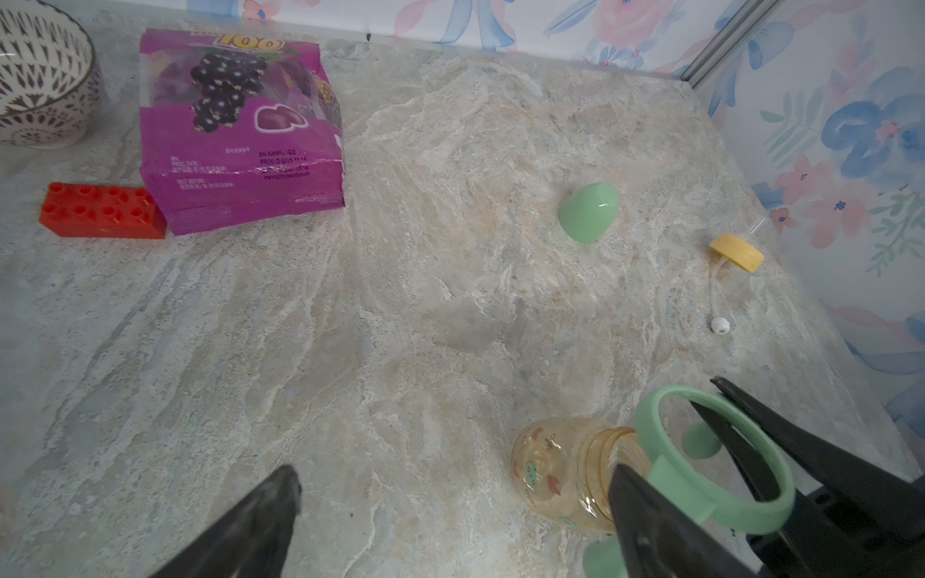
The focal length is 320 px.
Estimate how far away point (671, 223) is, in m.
0.46
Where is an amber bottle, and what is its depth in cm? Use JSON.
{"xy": [556, 465], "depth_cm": 21.3}
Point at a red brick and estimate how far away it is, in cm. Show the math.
Pixel: (103, 211)
Edge pixels: (101, 237), (105, 186)
Apparent size = sqrt((105 - 101)^2 + (237 - 186)^2) = 51 px
Actual size: about 3.6 cm
Distance from the camera = focal length * actual size / apparent size = 320 * 3.6 / 51 = 22.6 cm
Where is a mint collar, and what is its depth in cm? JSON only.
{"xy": [674, 482], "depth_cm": 13.6}
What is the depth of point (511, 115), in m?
0.44
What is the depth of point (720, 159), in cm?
55.7
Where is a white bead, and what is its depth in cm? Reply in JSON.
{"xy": [719, 327], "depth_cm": 39.0}
